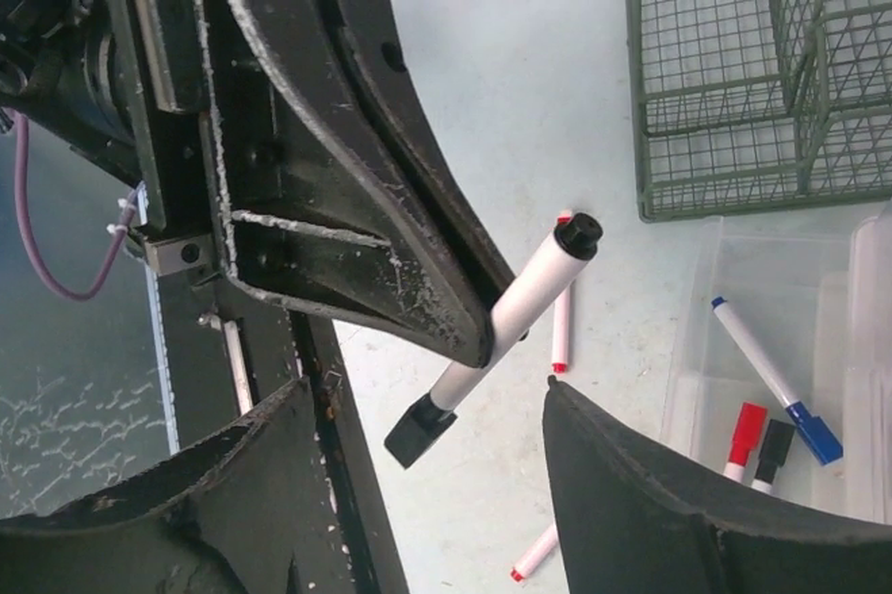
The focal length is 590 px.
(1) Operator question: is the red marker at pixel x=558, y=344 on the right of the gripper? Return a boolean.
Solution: True
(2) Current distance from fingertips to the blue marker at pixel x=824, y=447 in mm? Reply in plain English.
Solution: From the end effector fingertips to the blue marker at pixel x=824, y=447 it is 252 mm.
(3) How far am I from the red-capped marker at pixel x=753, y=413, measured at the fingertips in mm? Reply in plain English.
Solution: The red-capped marker at pixel x=753, y=413 lies roughly 241 mm from the fingertips.
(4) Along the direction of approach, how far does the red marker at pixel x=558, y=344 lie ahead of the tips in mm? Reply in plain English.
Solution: Along where the gripper points, the separation between its tips and the red marker at pixel x=558, y=344 is 146 mm.
